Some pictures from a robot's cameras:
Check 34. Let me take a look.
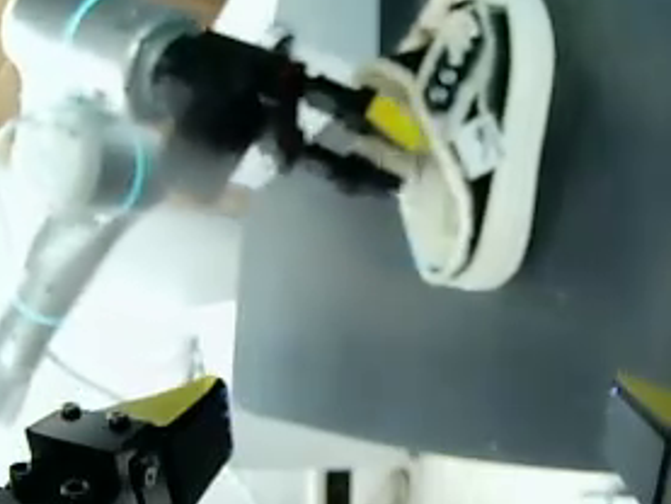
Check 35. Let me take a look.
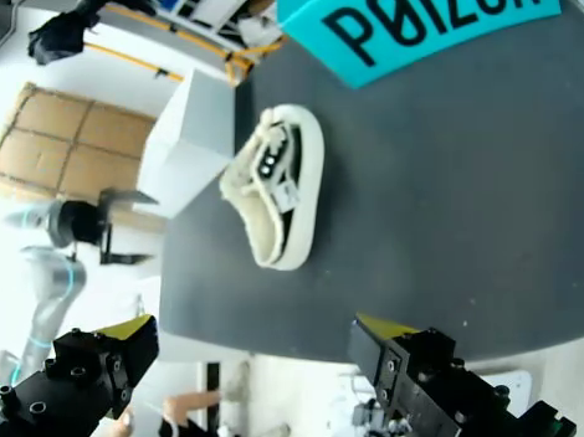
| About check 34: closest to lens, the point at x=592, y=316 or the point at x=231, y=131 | the point at x=592, y=316 |
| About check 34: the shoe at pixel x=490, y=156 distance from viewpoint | 0.32 metres |
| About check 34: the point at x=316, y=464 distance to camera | 1.46 metres |
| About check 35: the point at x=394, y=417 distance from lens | 0.07 metres |
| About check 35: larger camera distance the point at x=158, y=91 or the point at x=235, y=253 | the point at x=158, y=91 |
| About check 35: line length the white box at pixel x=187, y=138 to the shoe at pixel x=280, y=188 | 0.29 metres |
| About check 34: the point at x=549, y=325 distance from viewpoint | 0.31 metres |
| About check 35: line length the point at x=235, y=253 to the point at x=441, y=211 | 0.36 metres |
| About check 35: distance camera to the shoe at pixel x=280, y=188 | 0.33 metres |
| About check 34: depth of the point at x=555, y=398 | 0.29 metres |
